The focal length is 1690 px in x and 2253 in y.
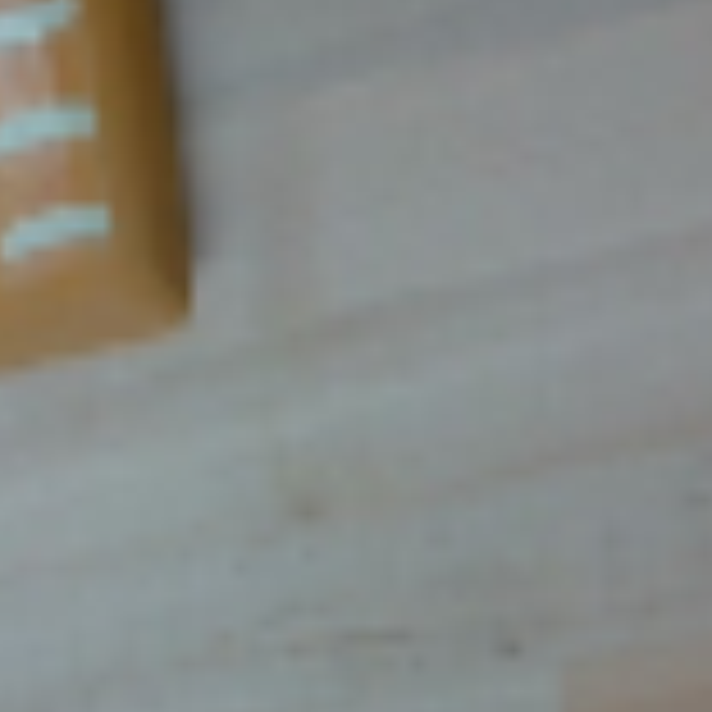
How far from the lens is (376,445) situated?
36.7 centimetres

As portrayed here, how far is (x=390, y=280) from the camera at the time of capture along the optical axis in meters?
0.356

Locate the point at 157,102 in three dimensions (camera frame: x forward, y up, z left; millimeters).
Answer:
(327, 37, 38)

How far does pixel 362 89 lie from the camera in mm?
343

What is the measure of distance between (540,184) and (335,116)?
44mm

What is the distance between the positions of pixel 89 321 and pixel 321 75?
2.35 inches

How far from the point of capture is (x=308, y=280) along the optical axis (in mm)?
354

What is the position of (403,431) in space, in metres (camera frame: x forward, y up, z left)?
(0.367, -0.012, -0.010)

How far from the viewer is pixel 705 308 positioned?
36.4 centimetres

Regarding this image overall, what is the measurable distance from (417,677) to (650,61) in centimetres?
11.4

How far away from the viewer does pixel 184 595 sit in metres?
0.373

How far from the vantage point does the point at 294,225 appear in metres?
0.350

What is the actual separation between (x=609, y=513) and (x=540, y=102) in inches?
2.86

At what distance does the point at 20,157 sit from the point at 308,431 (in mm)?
83

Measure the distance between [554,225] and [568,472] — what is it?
4.3cm

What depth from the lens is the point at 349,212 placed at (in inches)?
13.80

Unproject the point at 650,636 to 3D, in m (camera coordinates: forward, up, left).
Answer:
(0.387, -0.048, -0.066)

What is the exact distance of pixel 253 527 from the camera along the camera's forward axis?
14.55 inches
